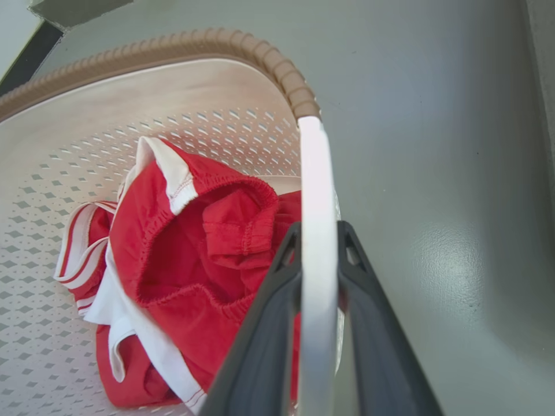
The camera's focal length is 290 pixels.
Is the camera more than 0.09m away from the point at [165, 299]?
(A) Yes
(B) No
A
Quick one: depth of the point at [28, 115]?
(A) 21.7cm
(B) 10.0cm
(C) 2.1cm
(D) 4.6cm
A
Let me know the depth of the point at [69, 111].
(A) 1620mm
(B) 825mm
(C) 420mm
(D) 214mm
D
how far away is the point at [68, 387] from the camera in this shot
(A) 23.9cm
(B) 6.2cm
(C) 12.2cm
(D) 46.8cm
A
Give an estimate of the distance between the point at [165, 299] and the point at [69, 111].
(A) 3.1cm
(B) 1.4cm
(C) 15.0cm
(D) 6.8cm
C
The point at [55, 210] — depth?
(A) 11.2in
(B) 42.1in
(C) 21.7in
A
